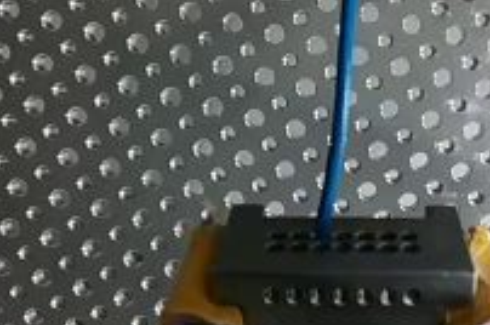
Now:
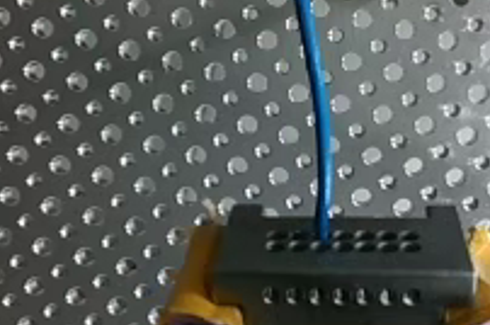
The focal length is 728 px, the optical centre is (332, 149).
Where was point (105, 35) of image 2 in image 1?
[113, 28]
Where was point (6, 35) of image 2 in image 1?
[14, 27]
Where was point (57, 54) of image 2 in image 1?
[65, 47]
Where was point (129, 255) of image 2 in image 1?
[136, 248]
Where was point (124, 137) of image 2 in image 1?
[132, 129]
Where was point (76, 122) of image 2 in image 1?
[84, 115]
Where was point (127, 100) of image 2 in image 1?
[135, 93]
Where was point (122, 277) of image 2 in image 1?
[129, 269]
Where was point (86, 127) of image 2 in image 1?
[94, 120]
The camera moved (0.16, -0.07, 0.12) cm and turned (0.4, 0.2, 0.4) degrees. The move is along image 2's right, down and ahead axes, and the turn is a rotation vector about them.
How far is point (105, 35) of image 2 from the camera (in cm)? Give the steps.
Match in image 1: (113, 28)
Lens distortion: small
Without the rotation = (113, 28) rotated by (-0.4, -0.2, -0.4) degrees = (110, 35)
Parallax in x = 110 - 105 = 5 px, too small to triangulate
Depth by eye ~ 33.2 cm
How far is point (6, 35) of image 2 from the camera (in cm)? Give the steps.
Match in image 1: (14, 27)
Lens distortion: small
Without the rotation = (14, 27) rotated by (-0.4, -0.2, -0.4) degrees = (11, 34)
Parallax in x = 11 - 6 = 5 px, too small to triangulate
Depth by eye ~ 33.3 cm
